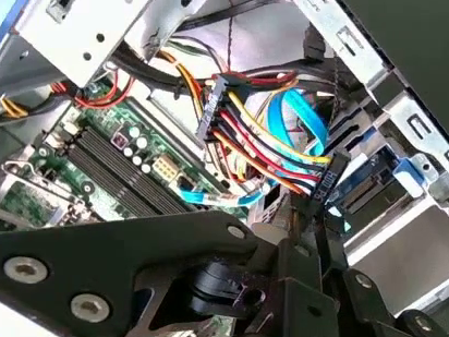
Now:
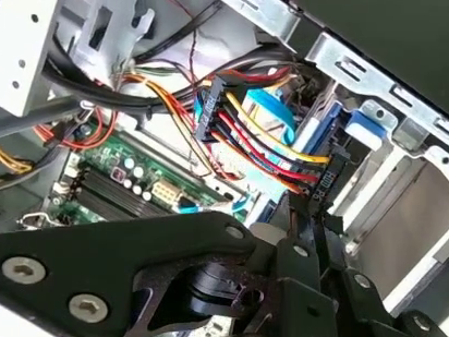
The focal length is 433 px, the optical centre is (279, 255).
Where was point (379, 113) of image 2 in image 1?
[425, 167]
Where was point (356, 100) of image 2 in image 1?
[407, 150]
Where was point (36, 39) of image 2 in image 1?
[123, 18]
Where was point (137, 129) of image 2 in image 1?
[148, 99]
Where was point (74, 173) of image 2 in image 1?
[74, 130]
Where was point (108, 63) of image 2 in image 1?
[145, 33]
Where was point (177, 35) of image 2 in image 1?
[212, 16]
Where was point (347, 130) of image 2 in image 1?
[395, 174]
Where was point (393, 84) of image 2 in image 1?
out of view
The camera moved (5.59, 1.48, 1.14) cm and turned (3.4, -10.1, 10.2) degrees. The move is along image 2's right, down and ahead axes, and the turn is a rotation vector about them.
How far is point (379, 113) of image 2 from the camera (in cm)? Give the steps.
Same point in image 1: (425, 167)
Lens distortion: small
Corrected for the turn = (425, 167) rotated by (-3.4, 10.1, -10.2) degrees = (496, 155)
Disparity in x = 496 - 379 = 117 px
Pixels from centre = 496 - 279 = 217 px
Depth = (focal length × move right - pixels from centre × move ahead) / disparity = (433 × 5.59 - 217 × 1.14) / 117 = (2420.47 - 247.38) / 117 = 2173.09 / 117 = 18.6 cm
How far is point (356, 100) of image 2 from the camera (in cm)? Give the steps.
Same point in image 1: (407, 150)
Lens distortion: small
Corrected for the turn = (407, 150) rotated by (-3.4, 10.1, -10.2) degrees = (472, 142)
Disparity in x = 472 - 356 = 116 px
Pixels from centre = 472 - 279 = 193 px
Depth = (focal length × move right - pixels from centre × move ahead) / disparity = (433 × 5.59 - 193 × 1.14) / 116 = (2420.47 - 220.02) / 116 = 2200.45 / 116 = 19.0 cm
